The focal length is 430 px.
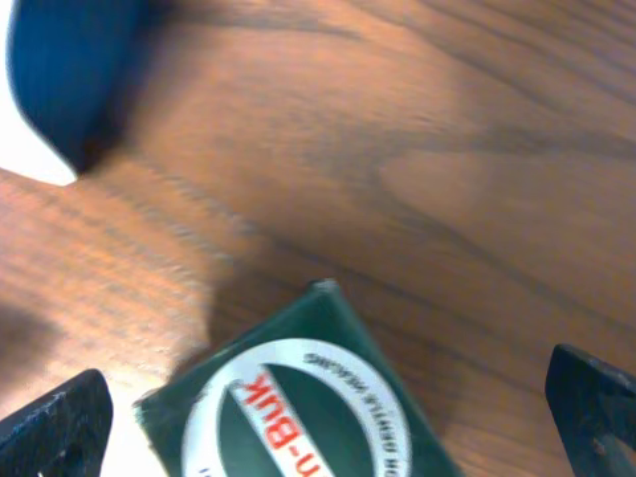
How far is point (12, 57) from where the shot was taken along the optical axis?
0.09 meters

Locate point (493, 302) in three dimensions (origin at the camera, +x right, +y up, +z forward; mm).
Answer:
(57, -21, 140)

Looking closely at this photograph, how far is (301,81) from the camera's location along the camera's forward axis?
0.15 metres

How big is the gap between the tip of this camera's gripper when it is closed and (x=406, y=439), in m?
0.03

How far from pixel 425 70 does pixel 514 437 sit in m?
0.12

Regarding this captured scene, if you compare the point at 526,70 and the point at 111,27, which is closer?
the point at 111,27

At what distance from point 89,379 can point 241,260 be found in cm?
6.2

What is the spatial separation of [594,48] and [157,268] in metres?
0.17

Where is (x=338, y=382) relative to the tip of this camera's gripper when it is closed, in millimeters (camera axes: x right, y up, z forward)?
(6, -2, 14)

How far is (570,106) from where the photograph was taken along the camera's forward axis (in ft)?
0.49

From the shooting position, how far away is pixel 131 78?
0.477 ft

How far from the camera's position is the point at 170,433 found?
10.6cm

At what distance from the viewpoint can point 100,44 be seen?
0.12 metres

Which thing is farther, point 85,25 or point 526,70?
point 526,70

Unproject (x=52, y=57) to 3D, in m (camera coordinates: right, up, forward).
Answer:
(-0.065, 0.045, 0.104)

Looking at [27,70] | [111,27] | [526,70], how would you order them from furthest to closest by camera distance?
1. [526,70]
2. [111,27]
3. [27,70]

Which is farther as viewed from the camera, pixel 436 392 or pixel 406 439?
pixel 436 392

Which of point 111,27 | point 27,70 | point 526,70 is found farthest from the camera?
point 526,70

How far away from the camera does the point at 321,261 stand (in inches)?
5.50

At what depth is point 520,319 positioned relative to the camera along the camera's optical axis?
0.458ft

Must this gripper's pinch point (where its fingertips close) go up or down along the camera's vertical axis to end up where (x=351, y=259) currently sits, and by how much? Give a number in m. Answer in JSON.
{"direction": "up", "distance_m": 0.028}

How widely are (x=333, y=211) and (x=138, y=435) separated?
92 millimetres

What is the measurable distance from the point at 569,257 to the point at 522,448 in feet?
0.21

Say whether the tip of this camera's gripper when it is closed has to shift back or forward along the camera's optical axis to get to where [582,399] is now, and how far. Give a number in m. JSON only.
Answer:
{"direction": "back", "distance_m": 0.017}

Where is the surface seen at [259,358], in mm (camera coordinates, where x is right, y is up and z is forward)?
(-15, -30, 109)

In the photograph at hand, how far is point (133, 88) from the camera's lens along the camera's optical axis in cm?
14.5

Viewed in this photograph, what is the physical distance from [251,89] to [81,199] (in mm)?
67
